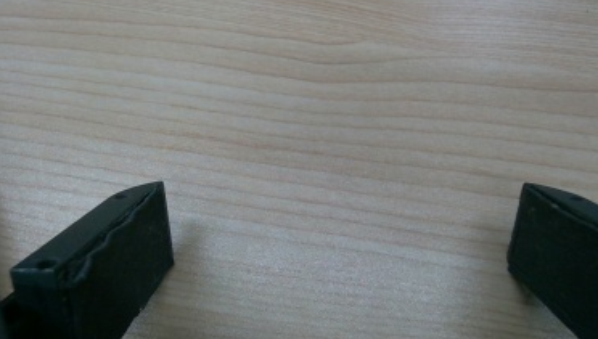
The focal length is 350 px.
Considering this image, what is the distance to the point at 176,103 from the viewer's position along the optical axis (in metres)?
0.121

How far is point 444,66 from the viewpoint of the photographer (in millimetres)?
125

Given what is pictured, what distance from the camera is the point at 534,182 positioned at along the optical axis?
104mm

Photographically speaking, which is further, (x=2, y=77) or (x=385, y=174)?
(x=2, y=77)

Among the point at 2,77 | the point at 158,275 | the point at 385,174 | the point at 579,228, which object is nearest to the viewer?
the point at 579,228

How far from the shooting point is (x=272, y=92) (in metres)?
0.122

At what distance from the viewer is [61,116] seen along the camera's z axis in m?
0.120

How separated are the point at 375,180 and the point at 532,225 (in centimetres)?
4.3

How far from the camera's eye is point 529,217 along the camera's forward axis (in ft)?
0.244

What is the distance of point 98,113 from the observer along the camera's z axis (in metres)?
0.120

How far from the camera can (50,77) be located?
0.420 ft

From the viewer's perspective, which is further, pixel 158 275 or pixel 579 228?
pixel 158 275

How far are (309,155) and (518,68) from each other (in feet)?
0.276

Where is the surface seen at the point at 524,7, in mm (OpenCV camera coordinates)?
(92, -66, 139)

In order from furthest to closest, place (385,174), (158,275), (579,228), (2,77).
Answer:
(2,77)
(385,174)
(158,275)
(579,228)

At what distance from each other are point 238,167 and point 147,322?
0.048 metres

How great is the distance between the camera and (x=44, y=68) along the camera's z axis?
13.0 centimetres

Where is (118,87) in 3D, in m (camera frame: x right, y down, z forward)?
(-0.064, -0.029, 0.125)

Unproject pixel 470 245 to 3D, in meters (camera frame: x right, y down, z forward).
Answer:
(0.048, 0.021, 0.096)

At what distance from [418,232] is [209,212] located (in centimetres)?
6.0

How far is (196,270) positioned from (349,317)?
4.2 centimetres

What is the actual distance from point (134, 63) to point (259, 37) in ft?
0.155

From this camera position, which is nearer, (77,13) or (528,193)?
(528,193)
